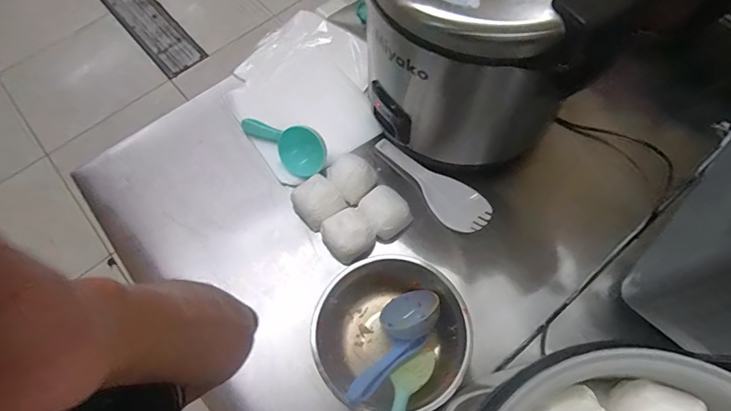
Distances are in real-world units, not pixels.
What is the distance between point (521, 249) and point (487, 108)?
25.3 cm

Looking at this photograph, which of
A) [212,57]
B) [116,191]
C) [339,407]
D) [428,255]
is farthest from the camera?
[212,57]

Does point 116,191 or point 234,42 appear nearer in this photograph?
point 116,191

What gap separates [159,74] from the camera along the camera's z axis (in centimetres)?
214.7

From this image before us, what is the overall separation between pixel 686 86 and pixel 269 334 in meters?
1.047

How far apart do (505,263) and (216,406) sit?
0.534 m

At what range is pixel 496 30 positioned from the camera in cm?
54.8

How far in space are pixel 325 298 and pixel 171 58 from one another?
6.269 ft

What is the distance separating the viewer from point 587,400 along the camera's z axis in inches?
15.70

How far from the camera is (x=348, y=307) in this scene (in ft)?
2.352

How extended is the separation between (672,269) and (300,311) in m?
0.563

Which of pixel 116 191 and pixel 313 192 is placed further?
pixel 116 191

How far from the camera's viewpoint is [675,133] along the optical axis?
101.8 centimetres

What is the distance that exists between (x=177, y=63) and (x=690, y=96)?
6.827 feet

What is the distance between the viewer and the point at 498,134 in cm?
74.9

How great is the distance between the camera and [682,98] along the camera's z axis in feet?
3.267

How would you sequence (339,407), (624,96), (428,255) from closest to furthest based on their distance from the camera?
(339,407) → (428,255) → (624,96)

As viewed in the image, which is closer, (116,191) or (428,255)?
(428,255)

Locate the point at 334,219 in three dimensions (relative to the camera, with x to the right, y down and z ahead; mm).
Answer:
(-54, 24, 764)

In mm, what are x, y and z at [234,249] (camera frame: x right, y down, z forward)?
(-255, 86, 843)

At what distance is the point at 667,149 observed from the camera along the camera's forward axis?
103.2cm

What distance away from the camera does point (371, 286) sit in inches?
28.20

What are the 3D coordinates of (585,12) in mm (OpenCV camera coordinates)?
(262, -229, 514)
